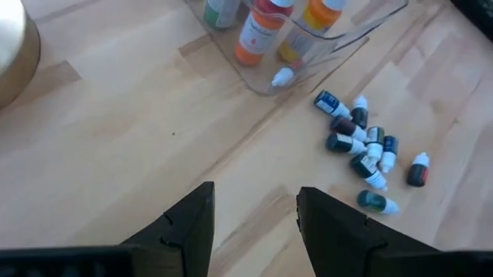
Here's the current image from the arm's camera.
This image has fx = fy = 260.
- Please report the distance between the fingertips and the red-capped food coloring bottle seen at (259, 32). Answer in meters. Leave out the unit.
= 0.204
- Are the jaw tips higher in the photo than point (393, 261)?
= yes
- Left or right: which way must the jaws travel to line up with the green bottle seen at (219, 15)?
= left
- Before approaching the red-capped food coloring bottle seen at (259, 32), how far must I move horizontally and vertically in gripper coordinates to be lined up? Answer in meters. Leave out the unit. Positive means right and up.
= 0.013, 0.075
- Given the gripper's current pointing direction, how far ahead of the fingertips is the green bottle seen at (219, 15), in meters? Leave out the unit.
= 0.229
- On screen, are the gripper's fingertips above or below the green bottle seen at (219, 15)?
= below
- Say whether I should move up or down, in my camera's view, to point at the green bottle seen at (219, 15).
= up
